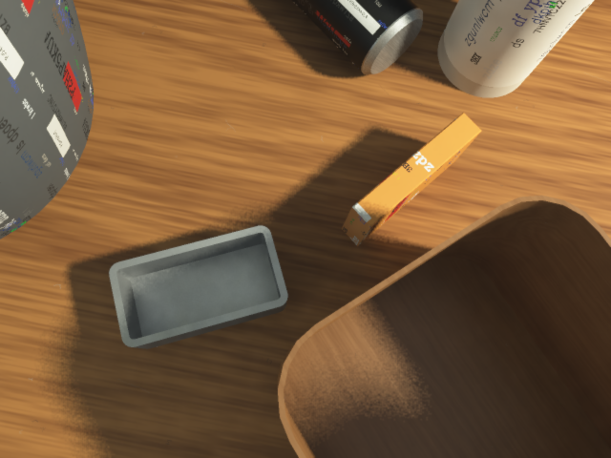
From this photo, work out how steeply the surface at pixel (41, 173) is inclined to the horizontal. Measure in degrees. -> 79
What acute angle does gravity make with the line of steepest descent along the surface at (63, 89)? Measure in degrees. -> 9
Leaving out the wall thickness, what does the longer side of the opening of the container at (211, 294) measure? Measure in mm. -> 84
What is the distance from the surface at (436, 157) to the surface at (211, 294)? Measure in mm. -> 156
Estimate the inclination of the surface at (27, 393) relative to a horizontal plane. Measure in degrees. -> 0
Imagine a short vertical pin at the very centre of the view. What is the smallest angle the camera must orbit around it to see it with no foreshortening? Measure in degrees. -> 75
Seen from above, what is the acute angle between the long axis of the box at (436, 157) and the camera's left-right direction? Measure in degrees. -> 41
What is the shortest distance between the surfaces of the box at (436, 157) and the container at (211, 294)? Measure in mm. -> 46
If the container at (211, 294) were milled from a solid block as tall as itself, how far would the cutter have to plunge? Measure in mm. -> 30
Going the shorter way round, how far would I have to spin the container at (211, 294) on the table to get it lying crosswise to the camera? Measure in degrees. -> 16
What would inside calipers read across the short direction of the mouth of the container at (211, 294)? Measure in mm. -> 40
